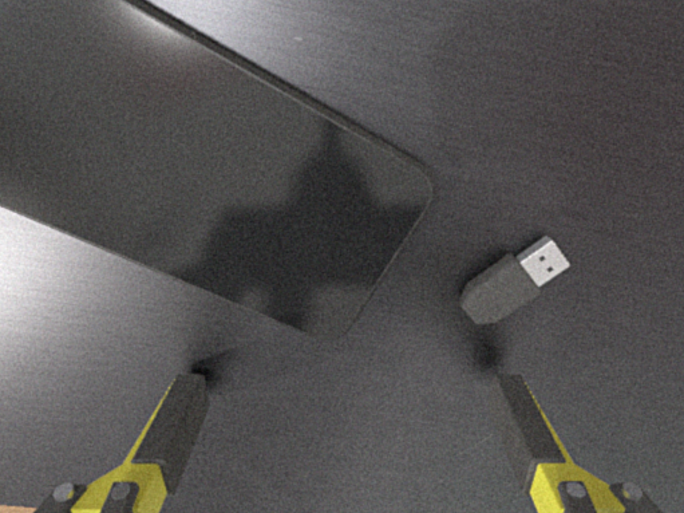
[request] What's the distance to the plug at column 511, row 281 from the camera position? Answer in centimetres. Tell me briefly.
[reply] Approximately 13.9cm.
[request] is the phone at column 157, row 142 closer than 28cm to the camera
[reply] yes
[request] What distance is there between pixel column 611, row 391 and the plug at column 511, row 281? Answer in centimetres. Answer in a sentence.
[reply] It's about 7.8cm.
